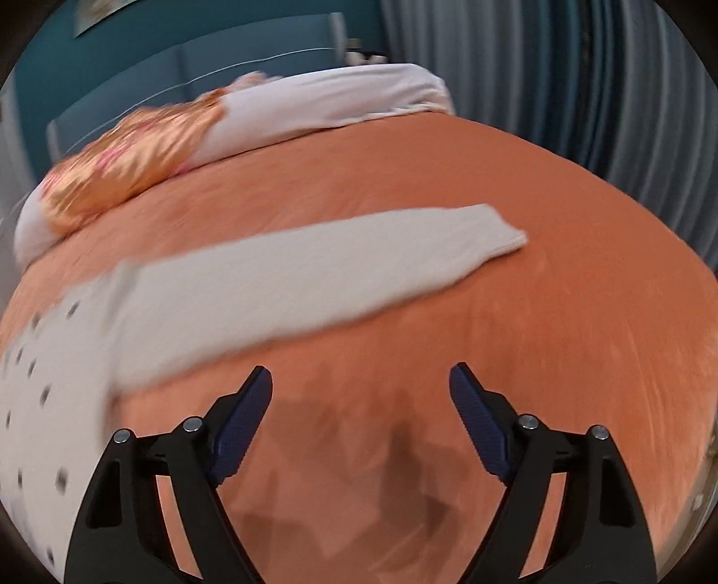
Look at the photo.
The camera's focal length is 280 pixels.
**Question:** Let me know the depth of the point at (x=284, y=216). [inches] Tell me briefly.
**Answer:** 12.5 in or so.

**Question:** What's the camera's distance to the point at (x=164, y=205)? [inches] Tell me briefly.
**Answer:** 16.7 in or so.

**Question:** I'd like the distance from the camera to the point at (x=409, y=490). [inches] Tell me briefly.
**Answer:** Around 4.5 in.

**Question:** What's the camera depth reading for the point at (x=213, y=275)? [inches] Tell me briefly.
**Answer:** Looks like 9.1 in.

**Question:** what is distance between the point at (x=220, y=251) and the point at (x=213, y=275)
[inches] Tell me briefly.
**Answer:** Roughly 1.5 in.

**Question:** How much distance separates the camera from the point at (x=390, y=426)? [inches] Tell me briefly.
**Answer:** About 5.6 in from the camera.

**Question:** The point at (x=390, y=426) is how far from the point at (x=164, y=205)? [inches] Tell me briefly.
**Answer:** Just about 21.7 in.

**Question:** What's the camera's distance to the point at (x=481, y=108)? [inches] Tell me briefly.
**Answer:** The camera is 40.1 in from the point at (x=481, y=108).

